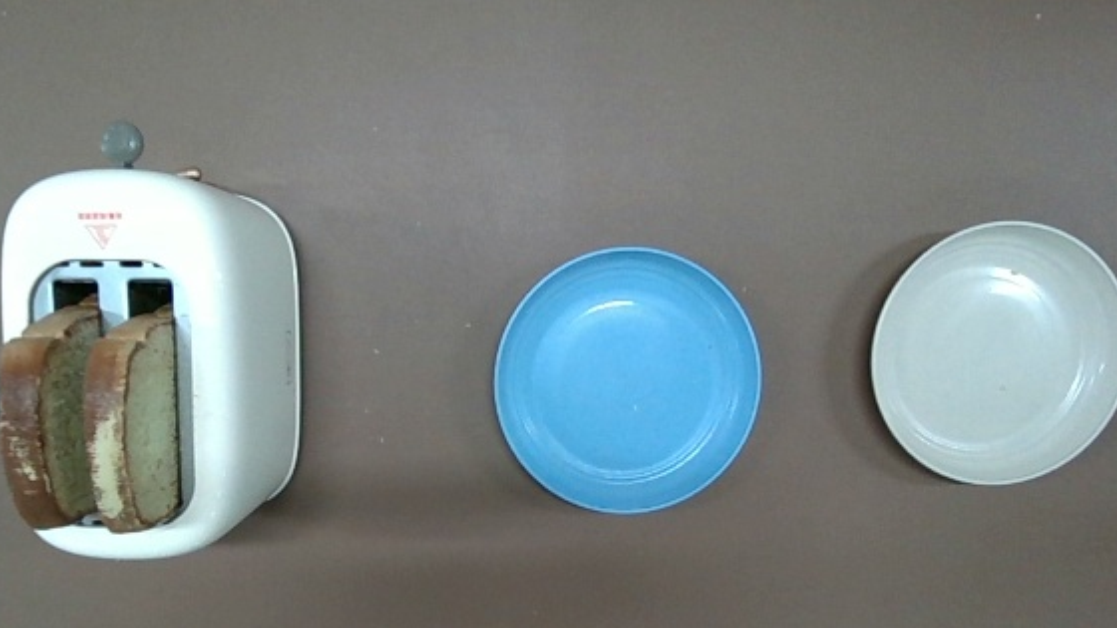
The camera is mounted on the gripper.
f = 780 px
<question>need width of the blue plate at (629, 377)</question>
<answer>Roughly 201mm</answer>
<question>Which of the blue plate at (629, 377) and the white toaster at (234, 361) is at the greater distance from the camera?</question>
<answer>The blue plate</answer>
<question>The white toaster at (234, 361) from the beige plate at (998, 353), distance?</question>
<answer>Roughly 560mm</answer>
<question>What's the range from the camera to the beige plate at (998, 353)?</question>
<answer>Roughly 593mm</answer>
